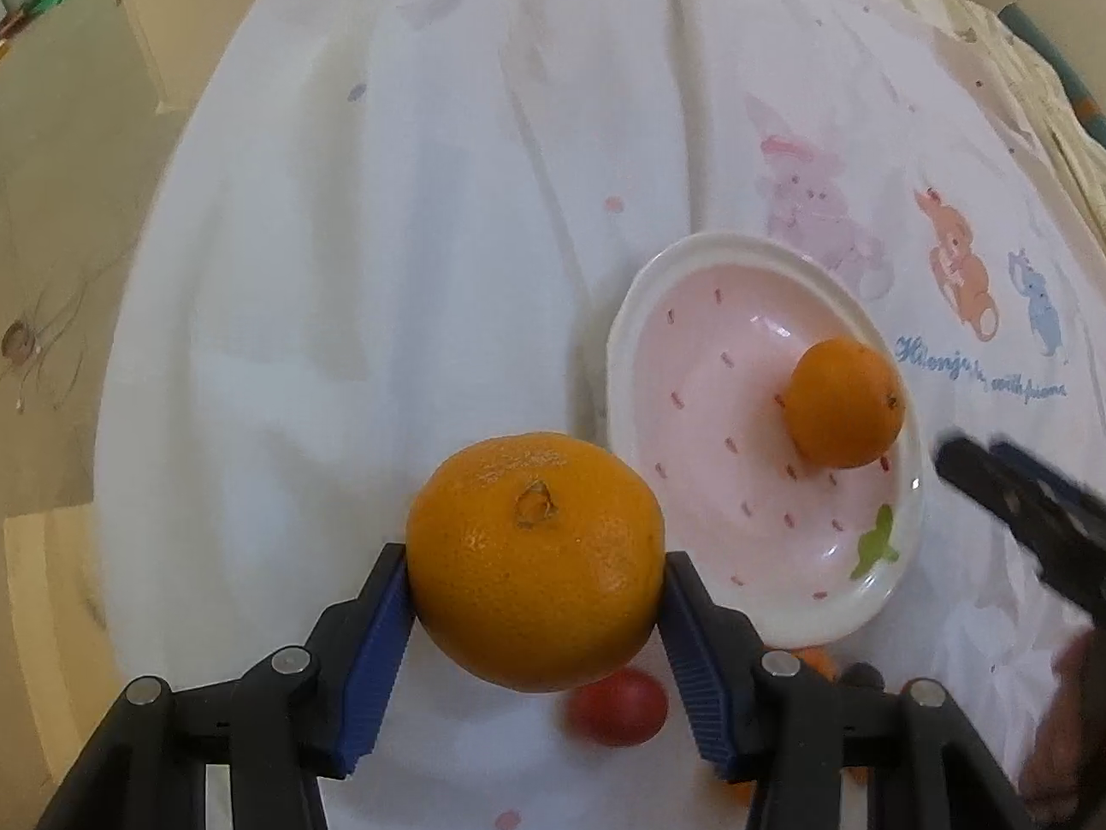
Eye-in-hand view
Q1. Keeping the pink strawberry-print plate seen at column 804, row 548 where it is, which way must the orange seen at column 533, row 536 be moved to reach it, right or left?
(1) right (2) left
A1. 1

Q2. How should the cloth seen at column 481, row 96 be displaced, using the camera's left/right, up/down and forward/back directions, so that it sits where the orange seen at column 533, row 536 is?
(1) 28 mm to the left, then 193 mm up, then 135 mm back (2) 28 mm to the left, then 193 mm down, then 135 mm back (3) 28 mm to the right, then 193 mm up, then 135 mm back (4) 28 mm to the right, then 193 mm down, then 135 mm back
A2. 4

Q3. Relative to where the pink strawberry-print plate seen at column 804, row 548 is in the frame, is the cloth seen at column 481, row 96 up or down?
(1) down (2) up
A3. 2

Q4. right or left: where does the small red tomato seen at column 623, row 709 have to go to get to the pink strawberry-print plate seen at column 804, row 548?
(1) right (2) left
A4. 1

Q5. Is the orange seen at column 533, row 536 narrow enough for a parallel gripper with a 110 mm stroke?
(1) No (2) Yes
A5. 2

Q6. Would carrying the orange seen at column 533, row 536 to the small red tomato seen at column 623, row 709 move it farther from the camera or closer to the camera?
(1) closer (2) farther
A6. 2

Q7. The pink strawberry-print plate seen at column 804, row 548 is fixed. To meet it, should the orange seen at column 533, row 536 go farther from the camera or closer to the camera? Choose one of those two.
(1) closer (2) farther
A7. 2

